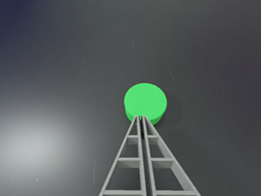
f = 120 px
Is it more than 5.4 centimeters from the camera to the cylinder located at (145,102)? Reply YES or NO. YES
